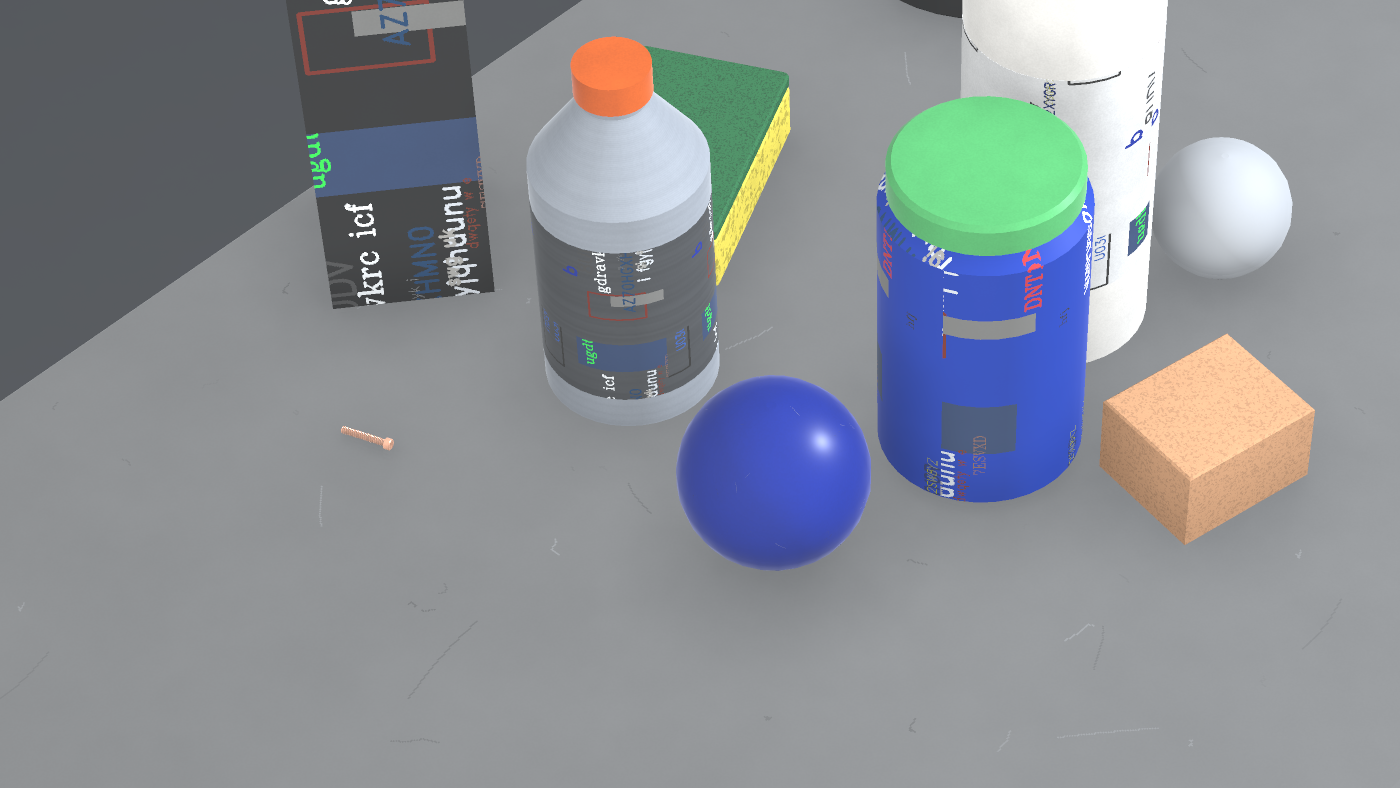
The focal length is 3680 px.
Input: please estimate depth for the box seen at 1206,438
Output: It's roughly 1.38 metres from the lens.
Input: Judge whether the bolt seen at 368,437 lies more than 1 metre away from the camera. Write 1 for yes and 0 for no.
Output: 1
Input: From where the camera is, is the spot at 287,52 the more distant one compared to the bottle seen at 624,244? Write 1 for yes and 0 for no.
Output: 1
